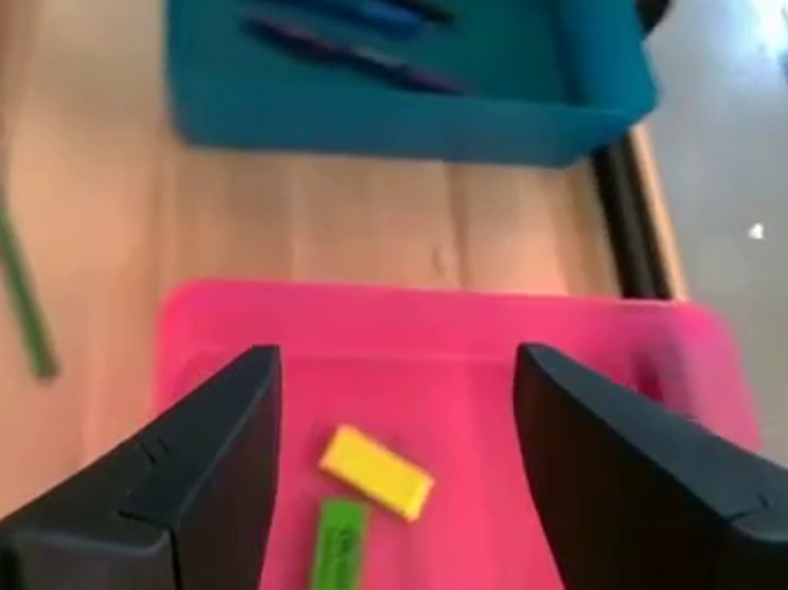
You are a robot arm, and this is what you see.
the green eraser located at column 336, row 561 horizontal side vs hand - left
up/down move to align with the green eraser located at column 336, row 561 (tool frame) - 17.3 centimetres down
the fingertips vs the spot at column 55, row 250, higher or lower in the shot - lower
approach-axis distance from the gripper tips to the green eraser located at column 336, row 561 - 14.3 centimetres
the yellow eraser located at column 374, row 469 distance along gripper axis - 17.2 centimetres
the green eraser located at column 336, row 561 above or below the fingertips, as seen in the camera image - below
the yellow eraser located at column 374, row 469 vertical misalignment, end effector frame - 14.8 centimetres down
